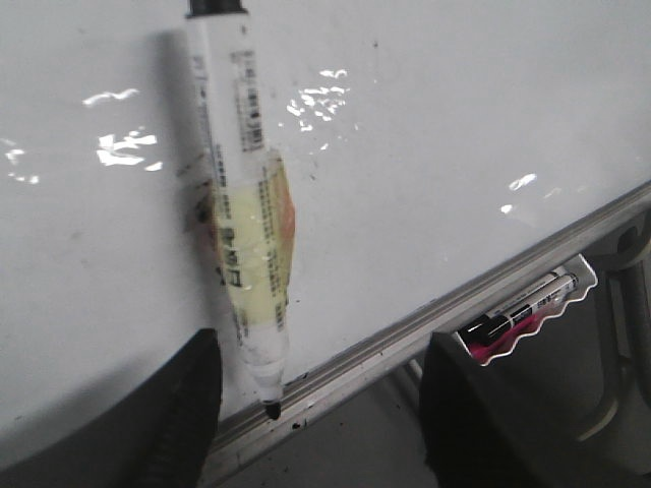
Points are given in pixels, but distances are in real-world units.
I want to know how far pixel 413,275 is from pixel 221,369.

13.5 centimetres

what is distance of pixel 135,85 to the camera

14.4 centimetres

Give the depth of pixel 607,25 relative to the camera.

28.0 centimetres

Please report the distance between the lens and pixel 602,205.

31.9 centimetres

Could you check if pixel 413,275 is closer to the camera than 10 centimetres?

no

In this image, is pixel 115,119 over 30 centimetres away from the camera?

no

